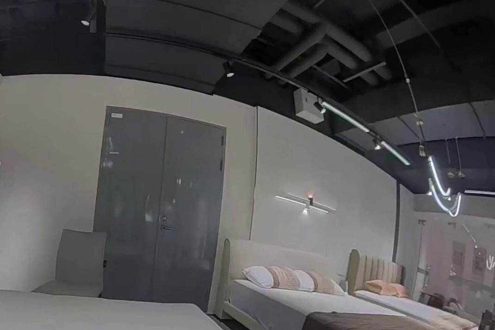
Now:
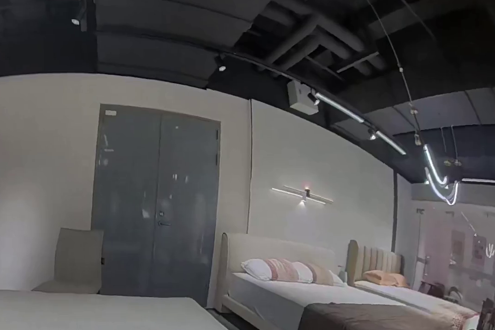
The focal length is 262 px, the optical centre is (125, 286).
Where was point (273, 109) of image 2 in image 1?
[279, 117]
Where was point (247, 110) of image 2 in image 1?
[253, 117]
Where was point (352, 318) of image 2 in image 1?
[353, 328]
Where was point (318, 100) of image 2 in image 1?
[324, 108]
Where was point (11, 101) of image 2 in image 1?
[17, 100]
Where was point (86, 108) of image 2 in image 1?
[92, 110]
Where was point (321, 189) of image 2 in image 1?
[324, 198]
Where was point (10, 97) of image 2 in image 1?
[17, 96]
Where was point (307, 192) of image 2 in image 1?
[310, 201]
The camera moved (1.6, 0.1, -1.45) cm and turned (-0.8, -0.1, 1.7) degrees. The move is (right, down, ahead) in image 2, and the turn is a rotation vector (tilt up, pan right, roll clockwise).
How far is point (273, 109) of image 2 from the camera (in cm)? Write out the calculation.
Same point in image 1: (279, 117)
Lens distortion: too large to triangulate
Estimated depth: about 265.2 cm
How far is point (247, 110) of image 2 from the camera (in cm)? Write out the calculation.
Same point in image 1: (253, 117)
Lens distortion: too large to triangulate
Estimated depth: about 266.9 cm
